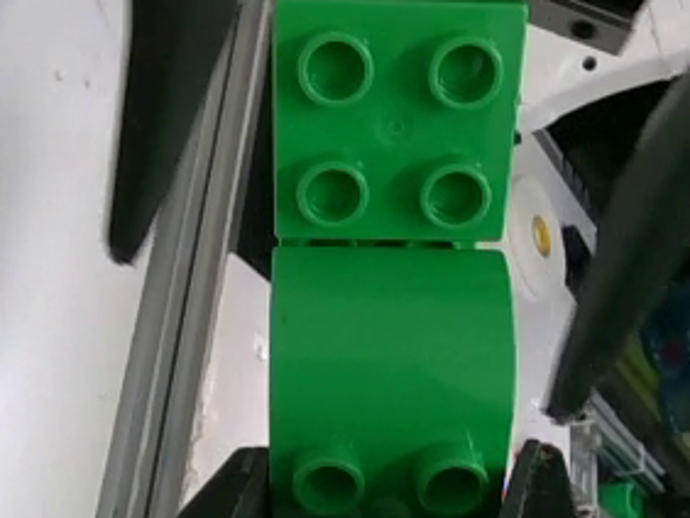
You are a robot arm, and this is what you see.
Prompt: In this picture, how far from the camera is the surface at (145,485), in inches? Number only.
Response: 17.0

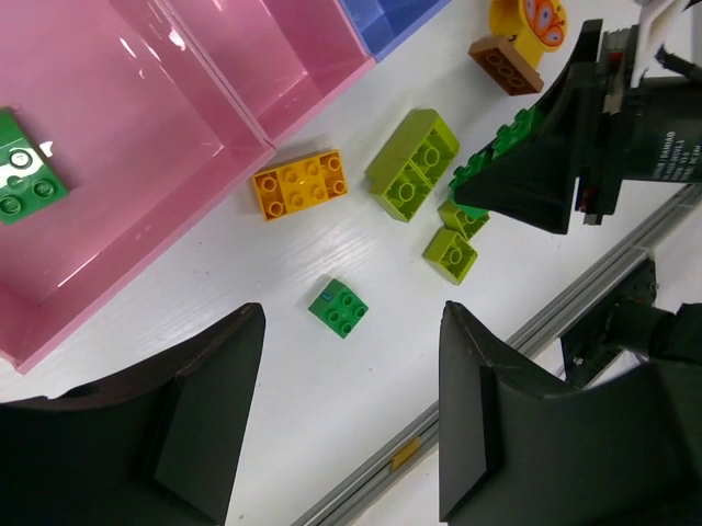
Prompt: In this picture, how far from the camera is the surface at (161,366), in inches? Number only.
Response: 3.6

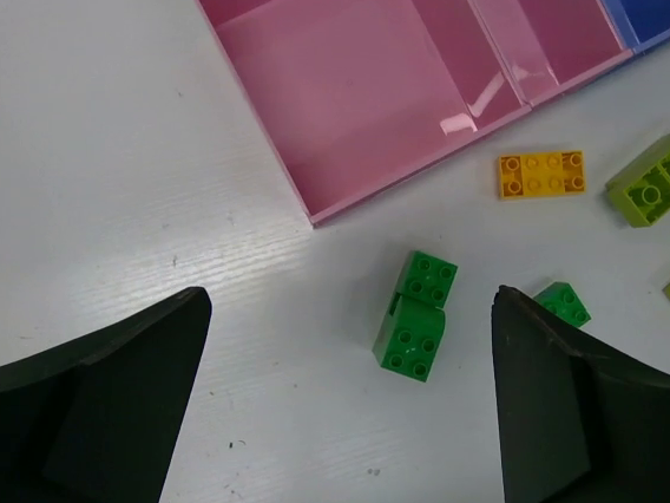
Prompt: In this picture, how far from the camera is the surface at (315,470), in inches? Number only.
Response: 13.4

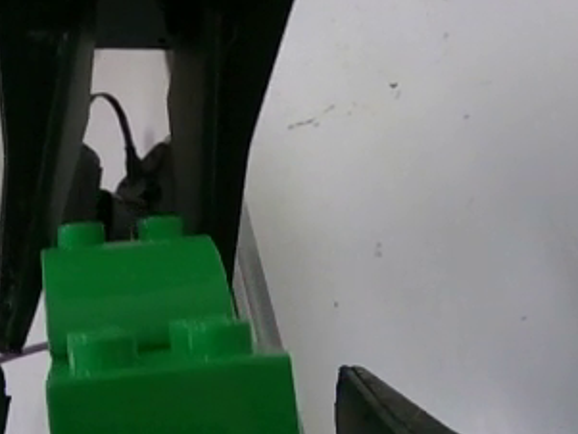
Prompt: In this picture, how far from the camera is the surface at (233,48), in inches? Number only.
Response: 5.7

